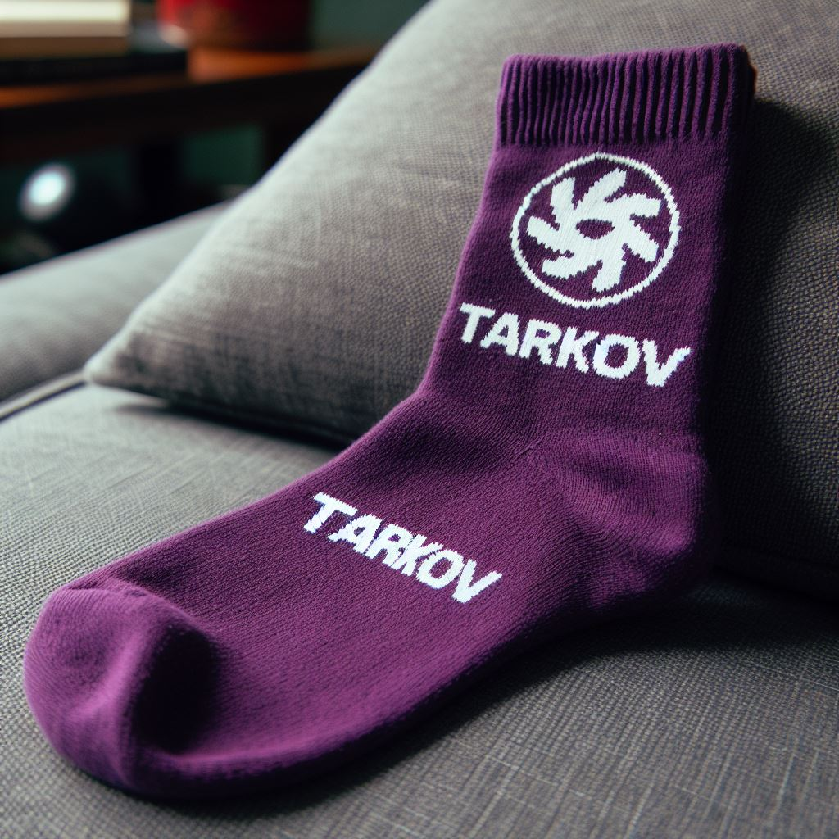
The camera sees the sock toe at a depth of 40.3 cm.
The camera sees the purple sock at a depth of 49.7 cm.
The camera sees pixel [492, 150] at a depth of 52.6 cm.
The camera sees the ribbed sock cuff at a depth of 49.4 cm.
